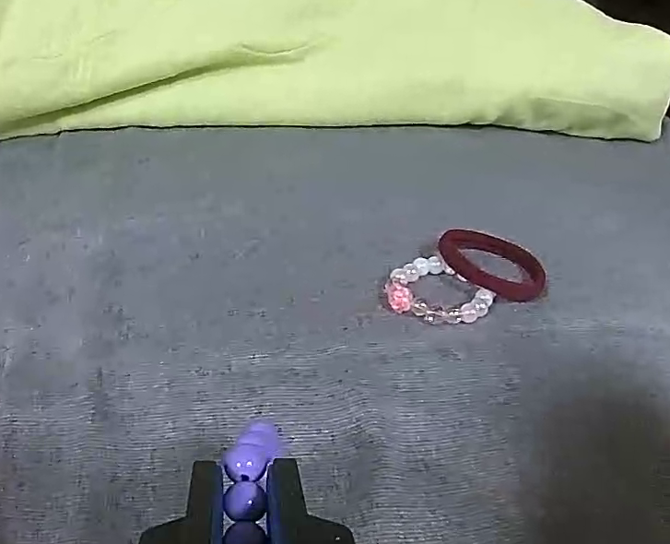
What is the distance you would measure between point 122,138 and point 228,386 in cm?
19.7

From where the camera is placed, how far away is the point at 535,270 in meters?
0.26

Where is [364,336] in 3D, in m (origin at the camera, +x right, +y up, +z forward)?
(0.011, -0.024, 0.215)

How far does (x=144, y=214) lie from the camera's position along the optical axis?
0.26 metres

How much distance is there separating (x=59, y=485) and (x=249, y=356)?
0.08m

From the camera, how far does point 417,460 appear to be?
0.574 feet

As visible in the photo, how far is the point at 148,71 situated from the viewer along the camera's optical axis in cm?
31.8

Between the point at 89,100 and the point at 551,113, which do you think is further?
the point at 551,113

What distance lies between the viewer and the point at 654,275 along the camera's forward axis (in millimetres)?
292

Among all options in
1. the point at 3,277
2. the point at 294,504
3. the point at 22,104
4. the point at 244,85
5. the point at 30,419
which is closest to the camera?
the point at 294,504

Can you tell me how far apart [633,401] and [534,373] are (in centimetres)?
4.9

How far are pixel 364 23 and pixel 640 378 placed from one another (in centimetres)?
29.2

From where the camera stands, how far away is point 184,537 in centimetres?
8.7

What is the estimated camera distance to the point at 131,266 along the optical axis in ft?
0.75

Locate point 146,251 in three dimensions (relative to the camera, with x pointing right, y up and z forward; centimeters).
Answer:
(-8.1, 1.0, 23.6)

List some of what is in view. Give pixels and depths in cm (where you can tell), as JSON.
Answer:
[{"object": "clear pink bead bracelet", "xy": [433, 293]}, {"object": "grey cloth", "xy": [144, 297], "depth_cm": 21.5}, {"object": "dark red bangle", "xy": [494, 266]}, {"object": "green folded blanket", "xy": [144, 30], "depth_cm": 31.7}, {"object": "purple bead bracelet", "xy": [246, 502]}]

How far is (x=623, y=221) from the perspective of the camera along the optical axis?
331 millimetres

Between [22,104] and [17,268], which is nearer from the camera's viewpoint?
[17,268]
